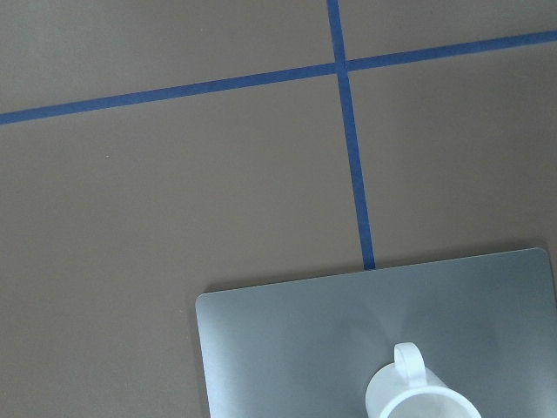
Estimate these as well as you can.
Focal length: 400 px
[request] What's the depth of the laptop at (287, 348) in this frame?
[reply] 34.8 cm.
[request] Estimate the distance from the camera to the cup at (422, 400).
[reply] 30.5 cm.
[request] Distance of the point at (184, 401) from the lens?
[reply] 35.8 cm.
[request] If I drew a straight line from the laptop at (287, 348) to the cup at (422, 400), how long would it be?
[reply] 11.2 cm.
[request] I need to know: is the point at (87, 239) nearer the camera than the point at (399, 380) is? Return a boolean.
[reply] False
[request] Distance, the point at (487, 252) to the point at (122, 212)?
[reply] 32.4 cm.
